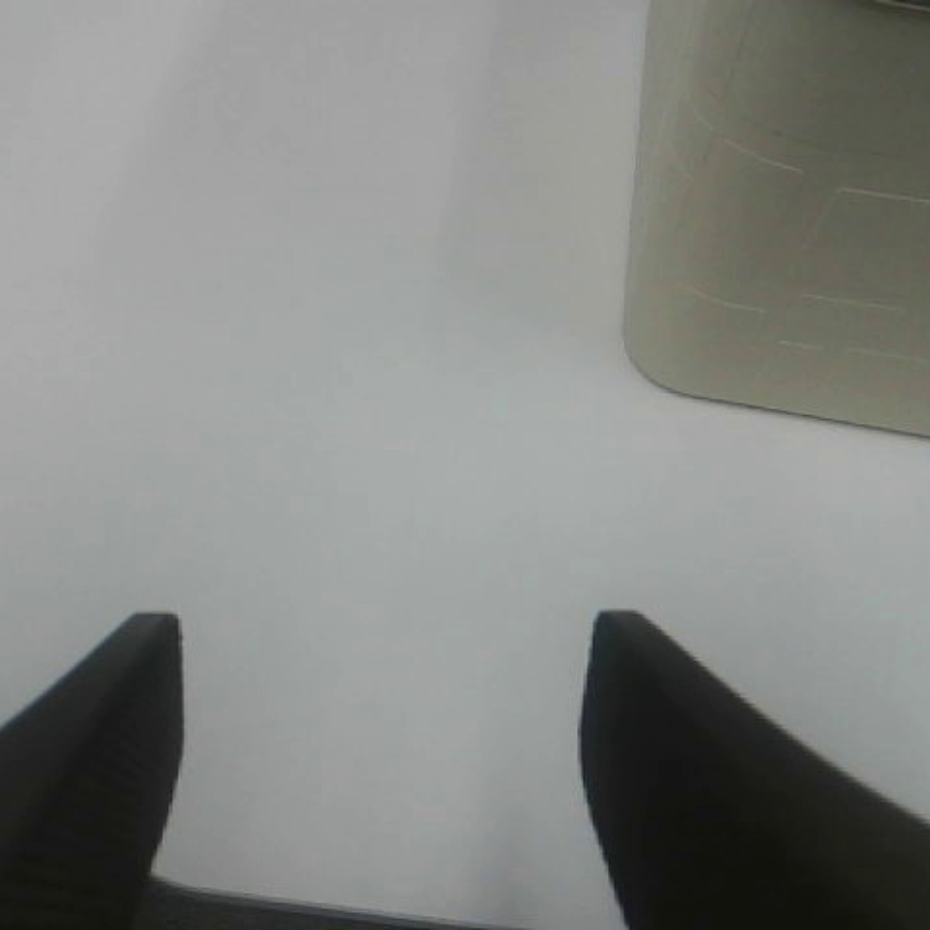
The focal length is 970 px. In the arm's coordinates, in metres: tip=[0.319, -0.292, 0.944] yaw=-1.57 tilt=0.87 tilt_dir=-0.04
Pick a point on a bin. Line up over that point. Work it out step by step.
Bin: at (830, 216)
Spot straight below the gripper: (335, 857)
Offset right in the image ~ 0.151 m
Offset up in the image ~ 0.178 m
Image right, in the arm's axes = (cos(yaw), sin(yaw)) = (cos(-1.57), sin(-1.57)) = (0.001, -1.000)
Image up, in the arm's axes = (-sin(yaw), cos(yaw)) = (1.000, 0.001)
Move = offset right * image right + offset up * image up = 0.151 * (0.001, -1.000) + 0.178 * (1.000, 0.001) = (0.178, -0.151) m
Goal = tip + move = (0.319, -0.292) + (0.178, -0.151) = (0.497, -0.443) m
Length of the move = sqrt(0.178**2 + (-0.151)**2) = 0.233 m
Lined up before the move (within 0.02 m)? 0.233 >= 0.02, so no
